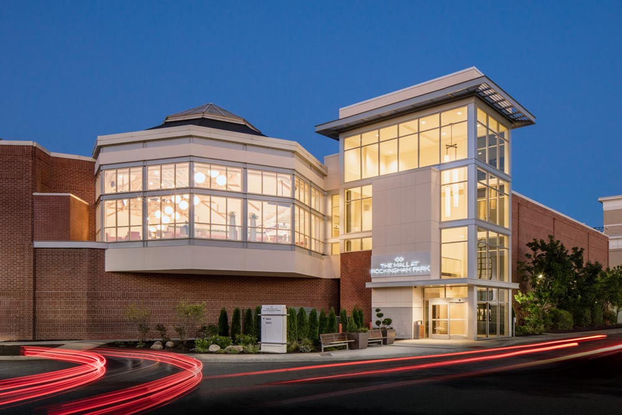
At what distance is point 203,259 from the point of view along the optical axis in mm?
32656

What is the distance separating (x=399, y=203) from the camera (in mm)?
35531

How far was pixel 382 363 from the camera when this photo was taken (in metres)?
20.8

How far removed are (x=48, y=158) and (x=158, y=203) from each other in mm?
7948

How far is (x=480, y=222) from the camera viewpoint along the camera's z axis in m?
33.9

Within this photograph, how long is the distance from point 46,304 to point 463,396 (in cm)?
2566

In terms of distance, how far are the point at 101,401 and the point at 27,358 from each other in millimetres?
12213

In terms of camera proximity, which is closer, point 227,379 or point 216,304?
point 227,379

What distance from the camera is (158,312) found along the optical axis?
3378cm

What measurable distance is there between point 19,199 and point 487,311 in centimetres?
2684

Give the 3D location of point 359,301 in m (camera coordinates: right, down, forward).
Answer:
(3.10, 5.96, 37.59)

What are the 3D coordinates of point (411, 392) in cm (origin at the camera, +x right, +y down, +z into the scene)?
(230, 423, 1359)

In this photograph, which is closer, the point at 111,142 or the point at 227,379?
the point at 227,379

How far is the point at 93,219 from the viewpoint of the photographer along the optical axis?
119ft

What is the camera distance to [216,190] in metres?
33.5

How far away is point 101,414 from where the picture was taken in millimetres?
10180

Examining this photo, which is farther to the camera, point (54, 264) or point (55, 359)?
point (54, 264)

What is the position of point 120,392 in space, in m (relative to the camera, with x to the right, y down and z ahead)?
(-4.15, 4.04, 12.91)

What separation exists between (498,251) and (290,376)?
2298 centimetres

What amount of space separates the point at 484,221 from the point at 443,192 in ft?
9.49

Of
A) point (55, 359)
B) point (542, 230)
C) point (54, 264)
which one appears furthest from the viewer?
point (542, 230)

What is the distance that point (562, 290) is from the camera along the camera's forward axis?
40.1 meters

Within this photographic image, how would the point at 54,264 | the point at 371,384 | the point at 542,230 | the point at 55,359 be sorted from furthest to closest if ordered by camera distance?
the point at 542,230
the point at 54,264
the point at 55,359
the point at 371,384
